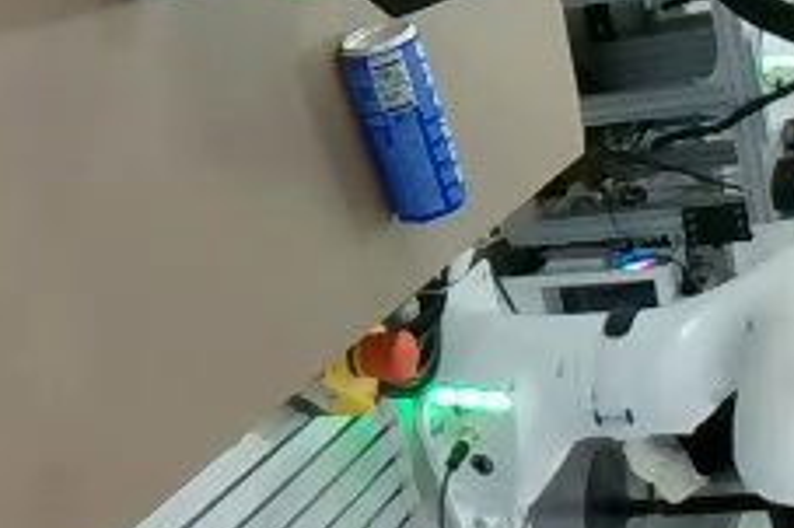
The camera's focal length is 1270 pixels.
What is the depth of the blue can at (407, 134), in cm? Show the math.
Physical span ≈ 13.4 cm
Endpoints: (374, 29), (434, 219)
Apparent span = √((434 - 374)² + (219 - 29)²) = 199 px
Distance from the camera = focal length × physical span / apparent span = 1270 × 13.4 / 199 = 85.5 cm
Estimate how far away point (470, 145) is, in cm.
99.8
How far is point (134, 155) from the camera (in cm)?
64.8
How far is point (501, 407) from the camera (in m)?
1.096
